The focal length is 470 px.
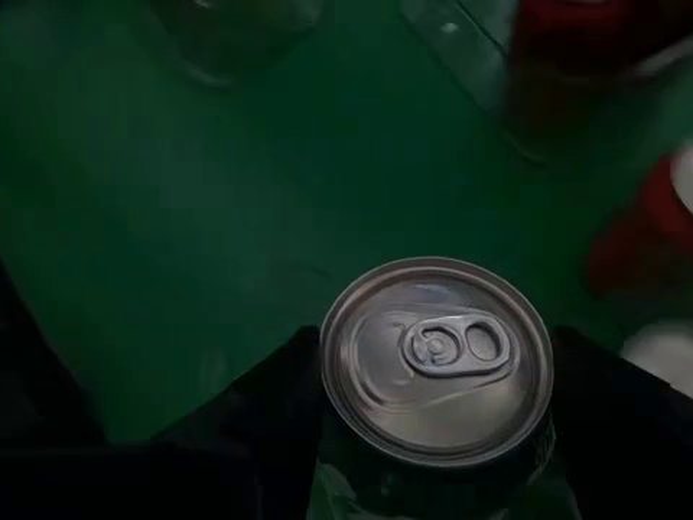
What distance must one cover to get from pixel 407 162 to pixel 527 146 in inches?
3.78

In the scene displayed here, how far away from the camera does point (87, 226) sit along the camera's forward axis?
0.405m

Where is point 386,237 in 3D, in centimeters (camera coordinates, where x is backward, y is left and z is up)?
(-35.9, -3.1, 1.7)

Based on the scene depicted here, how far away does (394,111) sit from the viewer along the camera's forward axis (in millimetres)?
398

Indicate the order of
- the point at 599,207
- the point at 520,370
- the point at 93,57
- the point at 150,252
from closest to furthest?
the point at 520,370 < the point at 599,207 < the point at 150,252 < the point at 93,57

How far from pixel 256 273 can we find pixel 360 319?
0.913 ft

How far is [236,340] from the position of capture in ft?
1.150

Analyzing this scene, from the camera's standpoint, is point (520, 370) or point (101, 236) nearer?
point (520, 370)

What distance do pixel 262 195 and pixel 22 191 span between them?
0.706 ft

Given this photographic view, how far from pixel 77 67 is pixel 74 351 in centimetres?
28.0

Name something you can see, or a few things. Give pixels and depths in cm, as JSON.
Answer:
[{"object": "green soda can", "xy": [435, 360], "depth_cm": 9.4}]

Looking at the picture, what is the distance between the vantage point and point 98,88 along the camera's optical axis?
0.458 metres

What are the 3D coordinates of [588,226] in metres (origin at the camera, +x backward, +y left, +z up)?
(-0.335, -0.179, 0.025)

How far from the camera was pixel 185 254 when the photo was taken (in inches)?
15.04

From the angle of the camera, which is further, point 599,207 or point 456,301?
point 599,207

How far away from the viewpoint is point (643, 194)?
0.227 meters

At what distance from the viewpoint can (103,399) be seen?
0.351m

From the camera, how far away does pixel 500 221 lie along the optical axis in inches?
13.72
